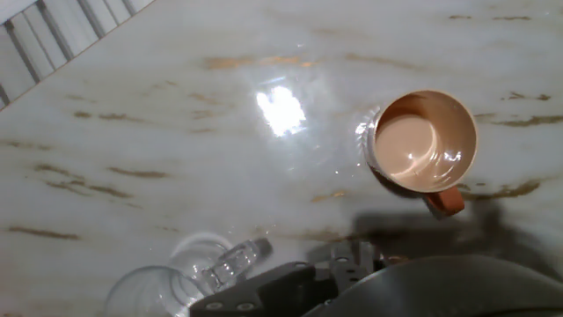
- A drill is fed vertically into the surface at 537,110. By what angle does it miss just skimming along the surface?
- 90 degrees
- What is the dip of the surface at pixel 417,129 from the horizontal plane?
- 4 degrees
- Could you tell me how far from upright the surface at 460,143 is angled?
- 1 degree
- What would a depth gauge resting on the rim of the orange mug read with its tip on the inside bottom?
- 3.7 inches
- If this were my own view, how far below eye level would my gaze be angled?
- 84 degrees
